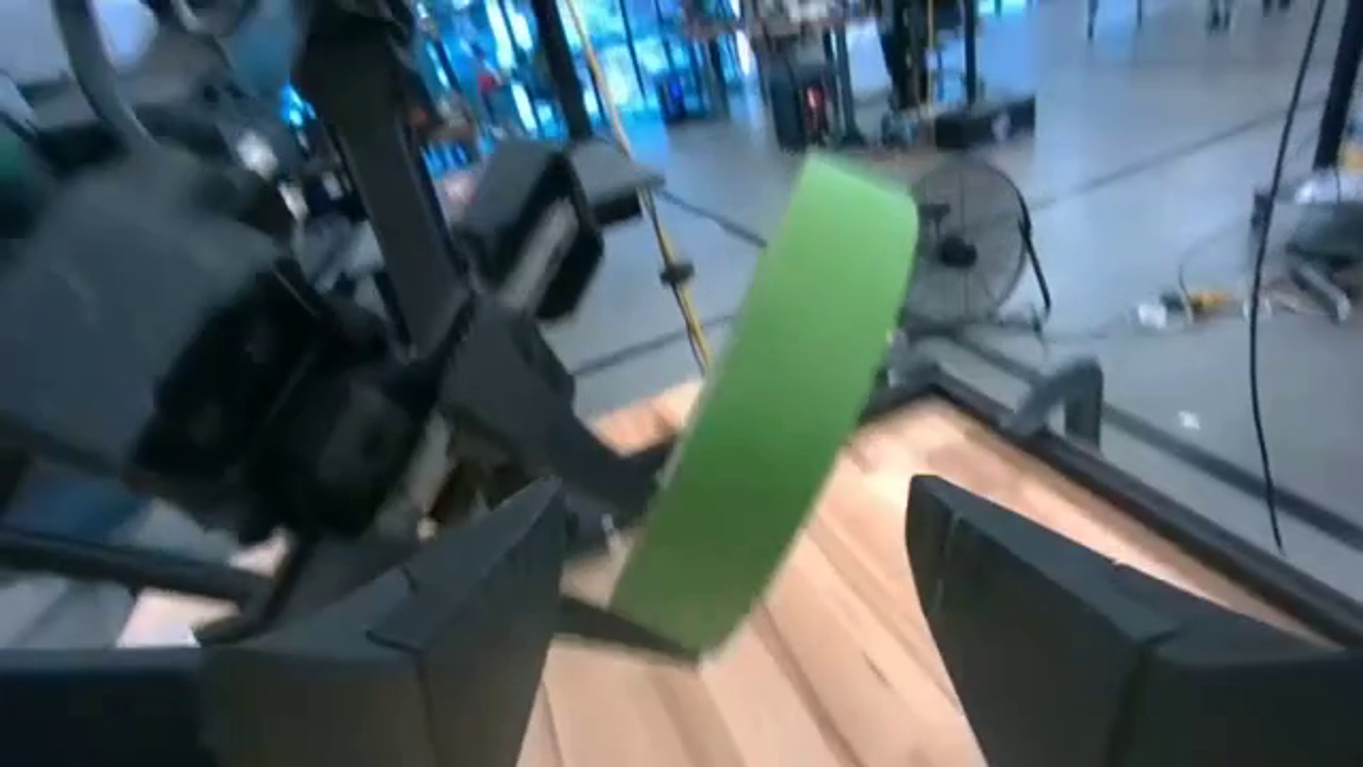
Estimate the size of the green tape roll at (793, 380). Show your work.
True size ≈ 9.9 cm
Edge pixels: (674, 641), (879, 184)
Size in the image = √((879 - 674)² + (641 - 184)²) = 501 px
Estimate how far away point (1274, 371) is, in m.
1.852
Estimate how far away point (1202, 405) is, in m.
1.800
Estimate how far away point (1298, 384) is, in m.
1.789
